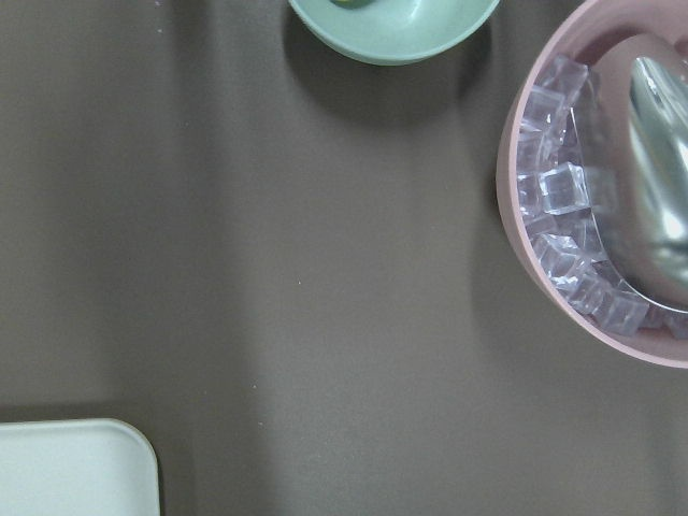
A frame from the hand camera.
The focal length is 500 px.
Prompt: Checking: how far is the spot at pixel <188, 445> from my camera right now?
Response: From the lens, the spot at pixel <188, 445> is about 32.9 centimetres away.

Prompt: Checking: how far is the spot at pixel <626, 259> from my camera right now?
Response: From the lens, the spot at pixel <626, 259> is about 26.2 centimetres away.

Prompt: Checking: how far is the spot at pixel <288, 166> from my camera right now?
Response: From the lens, the spot at pixel <288, 166> is about 32.5 centimetres away.

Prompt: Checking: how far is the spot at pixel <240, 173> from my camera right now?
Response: From the lens, the spot at pixel <240, 173> is about 32.4 centimetres away.

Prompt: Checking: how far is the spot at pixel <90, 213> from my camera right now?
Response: From the lens, the spot at pixel <90, 213> is about 32.0 centimetres away.

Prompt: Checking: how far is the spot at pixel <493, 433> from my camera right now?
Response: From the lens, the spot at pixel <493, 433> is about 33.9 centimetres away.

